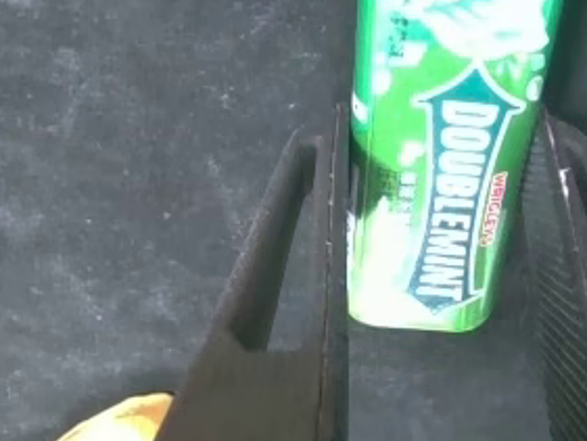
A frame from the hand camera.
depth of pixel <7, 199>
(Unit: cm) That's 14.8 cm.
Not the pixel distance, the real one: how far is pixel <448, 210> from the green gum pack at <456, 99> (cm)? Roughly 2.1 cm.
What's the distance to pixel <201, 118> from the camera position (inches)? It's 5.1 in away.
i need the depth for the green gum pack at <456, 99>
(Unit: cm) Estimated at 10.2 cm.
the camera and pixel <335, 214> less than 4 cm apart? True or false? false
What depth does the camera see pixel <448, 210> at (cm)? Approximately 11.5 cm.
